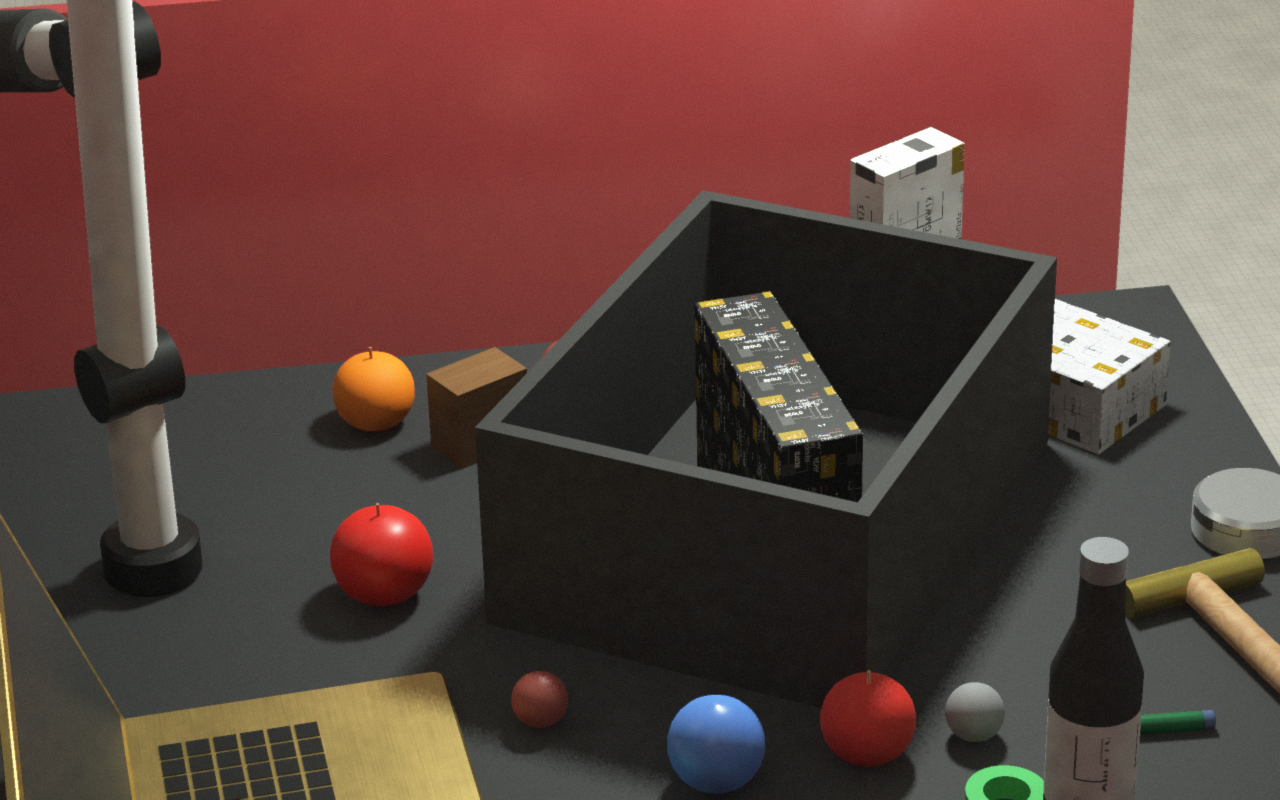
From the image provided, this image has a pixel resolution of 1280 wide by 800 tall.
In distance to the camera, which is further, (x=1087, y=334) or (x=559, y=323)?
(x=559, y=323)

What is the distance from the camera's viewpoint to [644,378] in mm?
2486

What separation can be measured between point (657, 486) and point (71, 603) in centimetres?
47.9

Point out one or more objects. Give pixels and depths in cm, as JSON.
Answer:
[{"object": "hammer", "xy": [1213, 603], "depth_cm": 229.3}, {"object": "bottle", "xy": [1095, 688], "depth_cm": 200.4}]

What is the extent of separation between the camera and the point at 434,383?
8.229ft

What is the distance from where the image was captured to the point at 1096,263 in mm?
2949

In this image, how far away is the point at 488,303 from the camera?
2875 mm

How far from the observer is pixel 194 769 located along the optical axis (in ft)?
7.112

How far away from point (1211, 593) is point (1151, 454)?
0.770ft

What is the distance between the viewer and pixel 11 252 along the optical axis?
2.779 meters

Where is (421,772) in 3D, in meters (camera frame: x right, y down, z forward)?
(-0.150, 0.255, 2.161)

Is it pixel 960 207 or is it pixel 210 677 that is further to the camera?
pixel 960 207

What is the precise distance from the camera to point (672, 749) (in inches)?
83.91

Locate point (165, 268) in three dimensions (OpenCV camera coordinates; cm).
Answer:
(-42.2, -11.7, 280.9)

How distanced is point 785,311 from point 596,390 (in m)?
0.229

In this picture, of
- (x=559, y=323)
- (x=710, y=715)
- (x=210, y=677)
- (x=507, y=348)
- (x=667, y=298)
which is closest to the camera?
(x=710, y=715)

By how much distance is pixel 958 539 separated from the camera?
2348 mm

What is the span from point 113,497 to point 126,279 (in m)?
0.305
